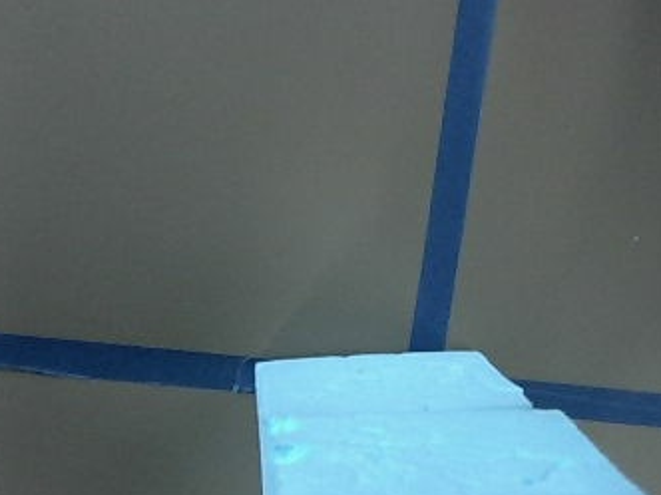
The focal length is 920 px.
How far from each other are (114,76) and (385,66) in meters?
0.07

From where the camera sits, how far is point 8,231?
242mm

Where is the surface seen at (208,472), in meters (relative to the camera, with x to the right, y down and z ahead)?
(-0.033, 0.061, 0.250)

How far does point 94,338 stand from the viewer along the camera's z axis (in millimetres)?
245

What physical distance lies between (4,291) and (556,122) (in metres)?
0.15

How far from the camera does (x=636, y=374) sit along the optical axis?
0.26 metres

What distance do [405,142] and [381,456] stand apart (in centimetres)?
10.8

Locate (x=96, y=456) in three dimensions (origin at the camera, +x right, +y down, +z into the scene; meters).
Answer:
(-0.062, 0.056, 0.247)

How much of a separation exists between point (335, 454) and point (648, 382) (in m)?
0.13

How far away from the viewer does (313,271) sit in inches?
9.77

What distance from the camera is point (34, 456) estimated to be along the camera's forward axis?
0.25m

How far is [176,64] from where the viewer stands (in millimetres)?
242

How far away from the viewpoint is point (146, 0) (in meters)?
0.24

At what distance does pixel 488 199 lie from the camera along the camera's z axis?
0.25m

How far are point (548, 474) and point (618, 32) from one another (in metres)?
0.14

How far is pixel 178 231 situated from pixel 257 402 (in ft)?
0.16

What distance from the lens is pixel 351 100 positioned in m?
0.25

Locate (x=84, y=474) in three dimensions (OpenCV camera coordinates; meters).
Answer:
(-0.065, 0.060, 0.248)
